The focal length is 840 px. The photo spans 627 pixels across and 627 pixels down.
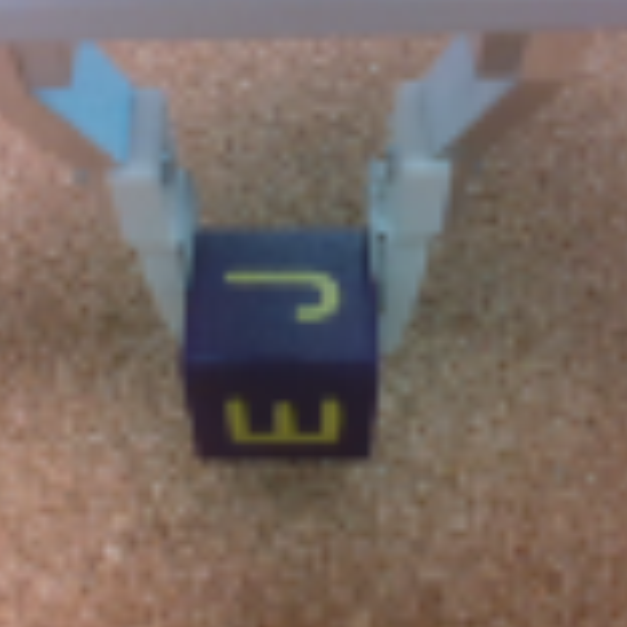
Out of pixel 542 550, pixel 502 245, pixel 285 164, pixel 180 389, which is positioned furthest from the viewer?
pixel 285 164

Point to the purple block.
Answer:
(277, 349)

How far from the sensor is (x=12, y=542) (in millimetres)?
202

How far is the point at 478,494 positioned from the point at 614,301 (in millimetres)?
72

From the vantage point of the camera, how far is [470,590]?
0.191m

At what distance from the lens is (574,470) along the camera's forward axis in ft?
0.680

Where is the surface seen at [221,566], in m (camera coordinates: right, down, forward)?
(-0.021, 0.059, 0.196)

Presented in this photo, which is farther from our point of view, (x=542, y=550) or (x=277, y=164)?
(x=277, y=164)

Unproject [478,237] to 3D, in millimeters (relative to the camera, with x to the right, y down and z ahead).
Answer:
(49, -23, 253)

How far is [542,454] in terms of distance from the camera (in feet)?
0.690

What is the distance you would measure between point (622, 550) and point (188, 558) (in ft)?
0.327

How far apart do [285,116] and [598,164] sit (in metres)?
0.103

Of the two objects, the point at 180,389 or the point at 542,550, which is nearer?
the point at 542,550

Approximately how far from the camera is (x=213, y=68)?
30.4 centimetres

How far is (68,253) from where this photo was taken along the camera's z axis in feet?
0.835

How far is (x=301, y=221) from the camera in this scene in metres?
0.259

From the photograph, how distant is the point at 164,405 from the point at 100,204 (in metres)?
0.078

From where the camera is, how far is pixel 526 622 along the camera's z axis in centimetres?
18.6
